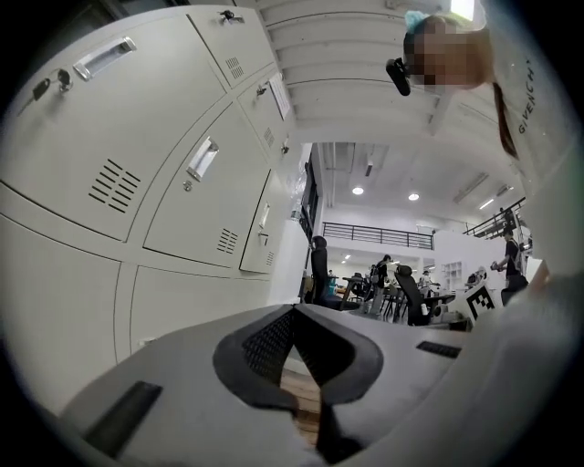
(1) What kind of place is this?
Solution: An indoor office or workshop space
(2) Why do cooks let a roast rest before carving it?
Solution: So it keeps more of its juices
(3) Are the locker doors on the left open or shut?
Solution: The locker doors are shut.
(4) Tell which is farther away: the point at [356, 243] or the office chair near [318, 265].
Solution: The point at [356, 243].
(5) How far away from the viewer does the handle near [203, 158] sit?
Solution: 10.0 inches.
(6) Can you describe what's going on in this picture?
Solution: A fisheye view from a gripper shows a bank of pale metal cabinets on the left and a person in a white top leaning in at the upper right. Behind them is a bright, high-ceilinged room with black chairs, desks and a railed upper level.
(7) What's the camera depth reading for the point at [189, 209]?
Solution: 9.7 inches.
